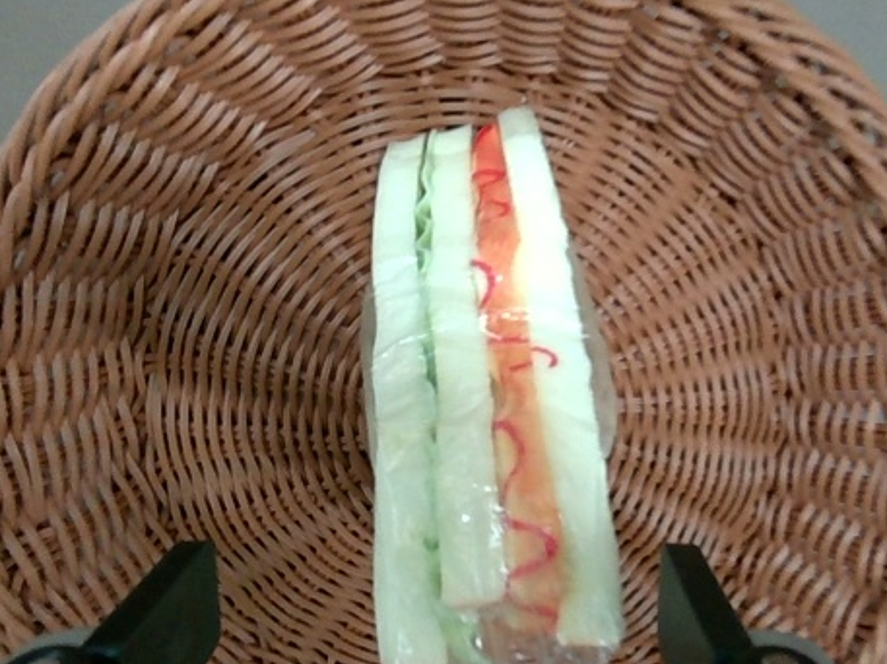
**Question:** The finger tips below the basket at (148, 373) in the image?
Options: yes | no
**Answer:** yes

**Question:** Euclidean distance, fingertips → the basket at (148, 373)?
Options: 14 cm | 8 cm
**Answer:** 14 cm

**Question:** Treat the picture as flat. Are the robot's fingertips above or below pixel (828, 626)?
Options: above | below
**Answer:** above

